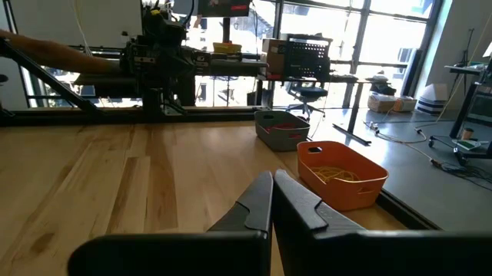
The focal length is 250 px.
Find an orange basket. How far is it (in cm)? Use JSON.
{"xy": [347, 195], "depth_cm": 36.9}
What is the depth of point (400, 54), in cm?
440.5
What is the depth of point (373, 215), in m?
0.383
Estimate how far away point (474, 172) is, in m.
2.512
